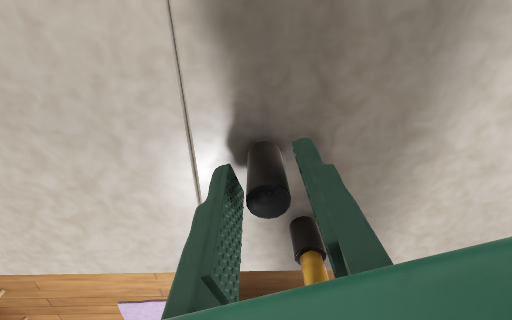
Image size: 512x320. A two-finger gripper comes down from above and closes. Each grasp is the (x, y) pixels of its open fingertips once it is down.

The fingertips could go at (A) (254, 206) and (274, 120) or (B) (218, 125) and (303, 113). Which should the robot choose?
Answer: A

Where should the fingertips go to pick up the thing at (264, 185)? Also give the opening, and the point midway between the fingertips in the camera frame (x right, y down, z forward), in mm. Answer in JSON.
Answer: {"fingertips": [[227, 171], [303, 164]], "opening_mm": 43, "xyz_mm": [5, 4, 134]}

